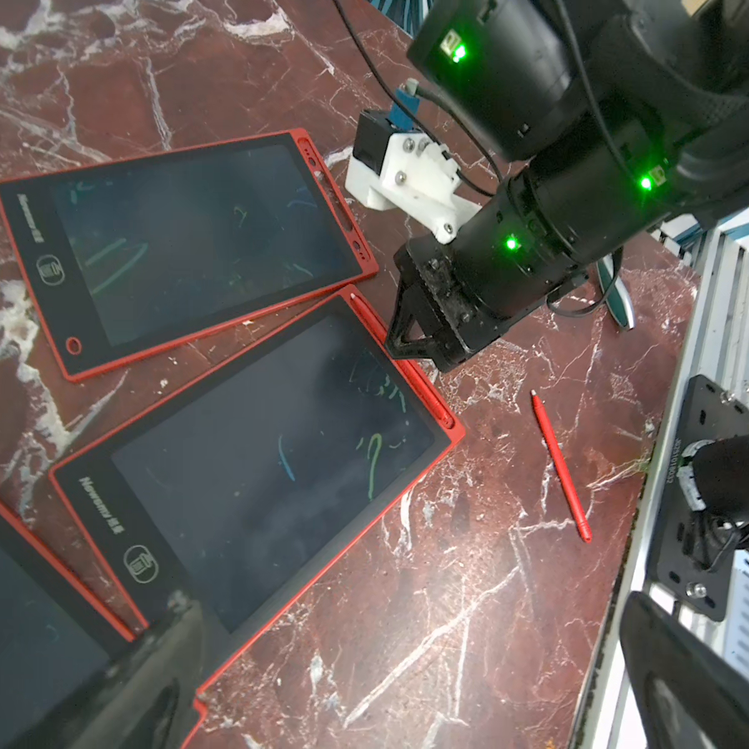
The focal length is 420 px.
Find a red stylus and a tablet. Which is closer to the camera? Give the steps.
Red stylus: at (539, 409), depth ≈ 35.2 cm
Tablet: at (169, 245), depth ≈ 30.1 cm
Depths: 30.1 < 35.2
Closer: tablet
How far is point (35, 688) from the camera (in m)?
0.21
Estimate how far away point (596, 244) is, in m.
0.19
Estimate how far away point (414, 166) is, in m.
0.25
